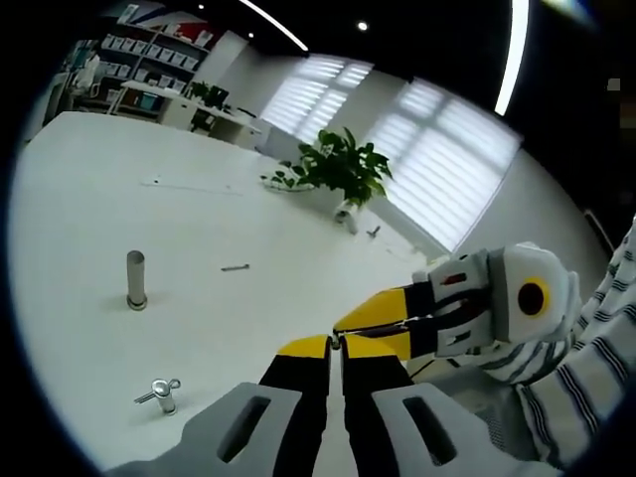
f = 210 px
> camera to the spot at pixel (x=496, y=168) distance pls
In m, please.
1.813m or so.
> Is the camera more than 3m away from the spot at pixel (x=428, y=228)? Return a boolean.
false
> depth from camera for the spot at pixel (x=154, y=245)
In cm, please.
About 21.7cm from the camera.
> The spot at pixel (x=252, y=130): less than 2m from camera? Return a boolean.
false
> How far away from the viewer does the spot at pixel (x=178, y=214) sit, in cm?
The spot at pixel (x=178, y=214) sits about 30.1cm away.
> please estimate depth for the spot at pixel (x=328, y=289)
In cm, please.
Its depth is about 41.9cm.
